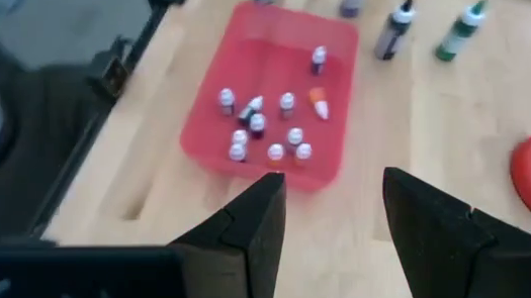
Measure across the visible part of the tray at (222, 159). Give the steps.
Physical size ≈ 21.4 cm
Opposite edges: (204, 79), (347, 112)
Apparent size = √((347 − 204)² + (112 − 79)²) = 147 px
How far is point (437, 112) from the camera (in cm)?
50.2
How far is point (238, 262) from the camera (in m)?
0.052
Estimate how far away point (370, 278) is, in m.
0.379
